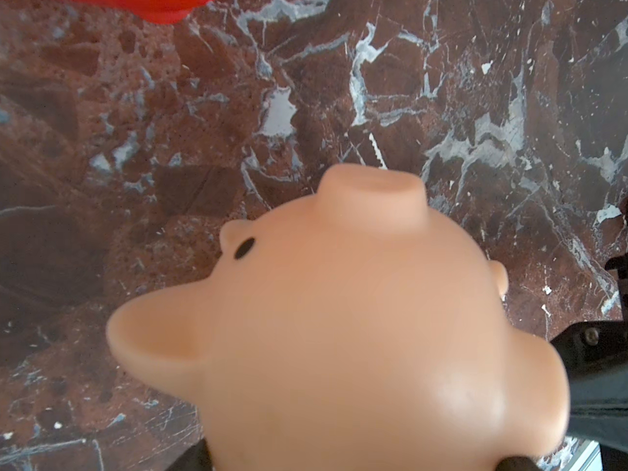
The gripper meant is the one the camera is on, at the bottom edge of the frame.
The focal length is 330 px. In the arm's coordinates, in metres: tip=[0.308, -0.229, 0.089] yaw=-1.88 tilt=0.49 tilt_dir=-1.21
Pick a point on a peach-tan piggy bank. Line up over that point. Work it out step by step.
Peach-tan piggy bank: at (354, 366)
Going straight down, the gripper lands at: (350, 460)
Offset right in the image ~ -0.006 m
Offset up in the image ~ 0.036 m
Image right, in the arm's axes = (cos(yaw), sin(yaw)) = (cos(-1.88), sin(-1.88)) = (-0.304, -0.953)
Image up, in the arm's axes = (-sin(yaw), cos(yaw)) = (0.953, -0.304)
Move = offset right * image right + offset up * image up = -0.006 * (-0.304, -0.953) + 0.036 * (0.953, -0.304) = (0.036, -0.005) m
Target = tip + move = (0.308, -0.229) + (0.036, -0.005) = (0.344, -0.234) m
Length of the move = sqrt(0.036**2 + (-0.005)**2) = 0.036 m
Lined up already (within 0.02 m)? 0.036 >= 0.02, so no
